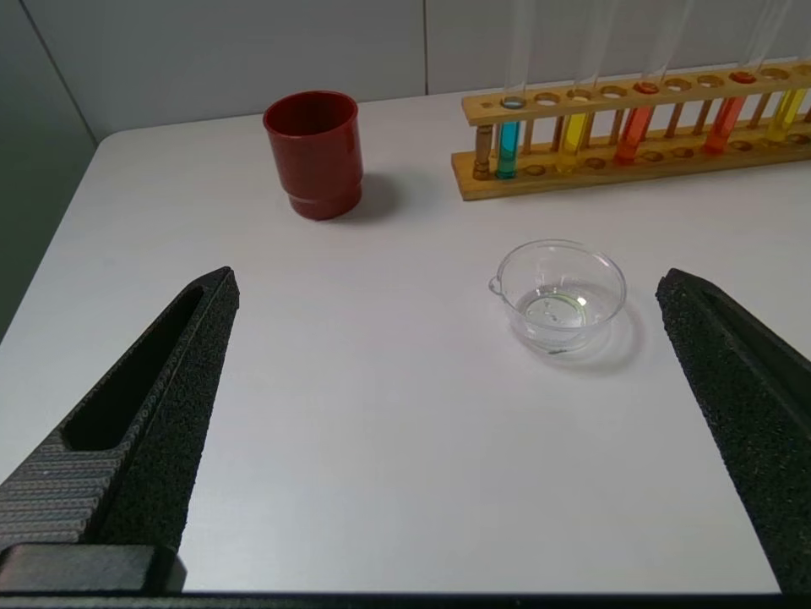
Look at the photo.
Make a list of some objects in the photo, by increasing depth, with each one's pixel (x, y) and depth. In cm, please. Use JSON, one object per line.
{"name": "red cup", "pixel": [313, 136], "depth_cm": 43.8}
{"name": "glass test tube", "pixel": [513, 96], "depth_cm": 46.7}
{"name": "glass test tube", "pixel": [717, 139], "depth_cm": 51.9}
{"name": "glass test tube", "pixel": [594, 38], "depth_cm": 62.4}
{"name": "glass test tube", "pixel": [666, 30], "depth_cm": 62.5}

